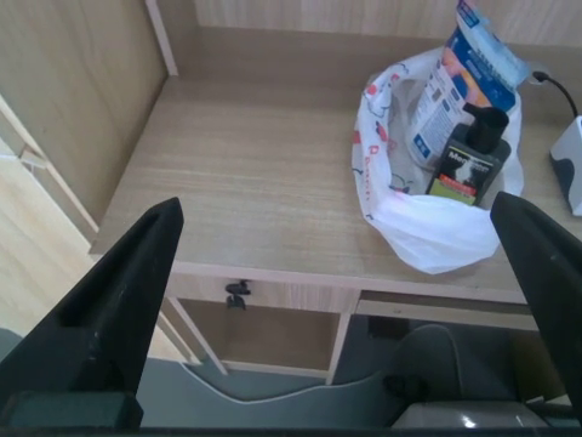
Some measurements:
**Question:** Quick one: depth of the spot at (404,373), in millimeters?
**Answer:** 1053 millimeters

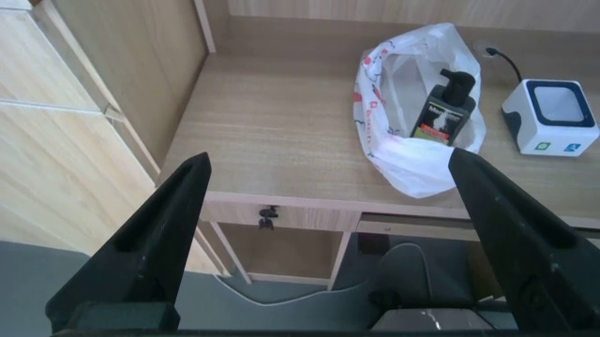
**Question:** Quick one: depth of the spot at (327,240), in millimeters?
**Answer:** 1047 millimeters

